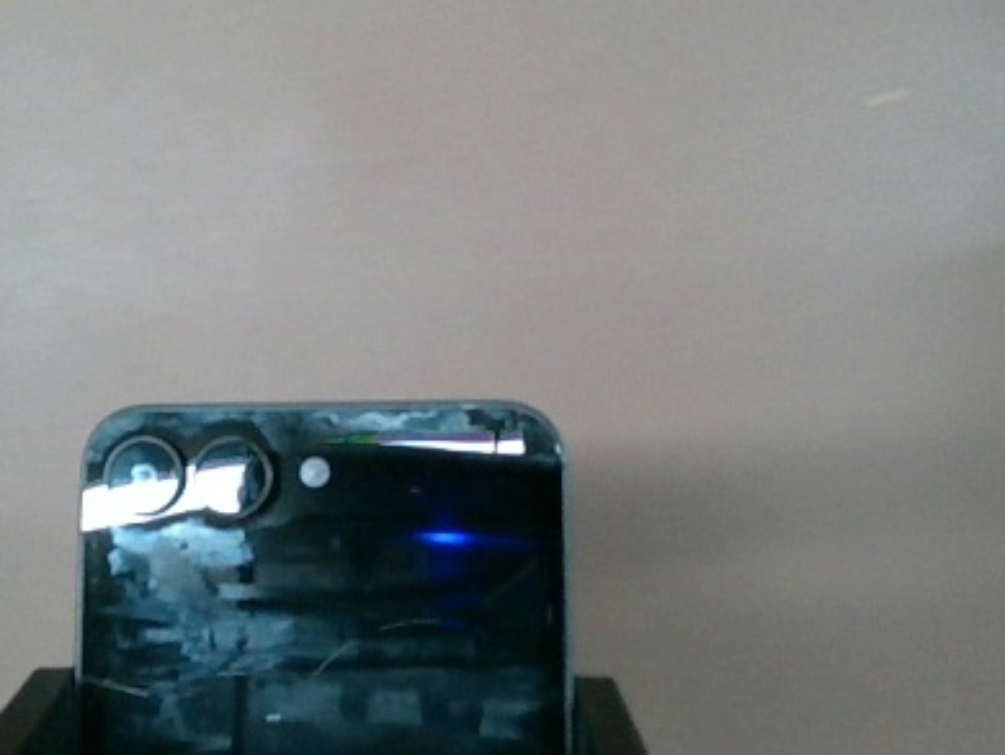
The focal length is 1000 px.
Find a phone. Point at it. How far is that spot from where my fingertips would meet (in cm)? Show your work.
Where the fingertips would meet: pixel (332, 714), depth ≈ 16.4 cm
Phone: pixel (325, 637), depth ≈ 14.6 cm
Forward = object depth − fingertip depth = 14.6 − 16.4 = -1.8 cm
Right of the fingertips ≈ 0.0 cm
Down from the fingertips ≈ -1.8 cm
Distance = √(forward² + right² + down²) = √((-1.8)² + 0.0² + (-1.8)²) = 2.5 cm
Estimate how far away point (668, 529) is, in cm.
33.0
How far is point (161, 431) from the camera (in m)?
0.15
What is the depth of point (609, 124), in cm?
33.0
